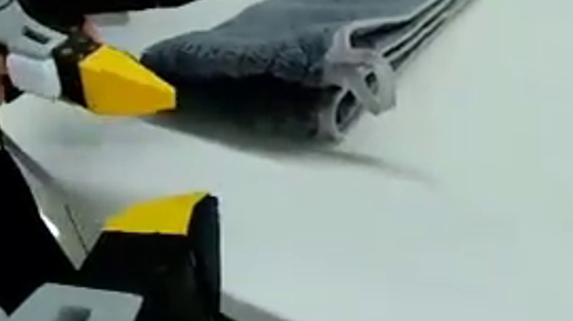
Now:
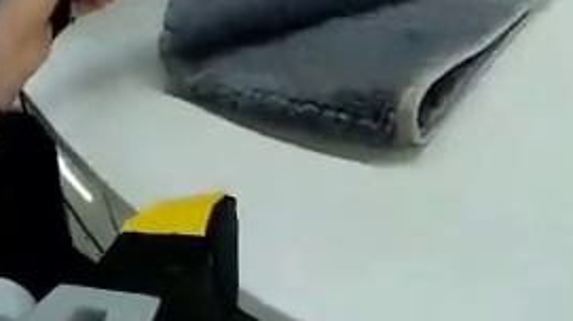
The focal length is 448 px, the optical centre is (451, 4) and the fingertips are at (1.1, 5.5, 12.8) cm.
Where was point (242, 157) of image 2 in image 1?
[205, 168]
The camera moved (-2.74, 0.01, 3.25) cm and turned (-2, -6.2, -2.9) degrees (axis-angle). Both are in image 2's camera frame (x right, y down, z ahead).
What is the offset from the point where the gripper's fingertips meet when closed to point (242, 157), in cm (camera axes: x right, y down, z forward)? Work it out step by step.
In image 1: (205, 168)
Lens distortion: too large to triangulate
Depth by eye ≈ 19.4 cm
Right of the camera ≈ -10.4 cm
Down from the camera ≈ 7.6 cm
Offset = (right, down, depth) − fingertips = (-10.4, 7.6, 19.4) − (1.1, 5.5, 12.8) = (-11.5, 2.1, 6.6) cm
Between the fingers? no
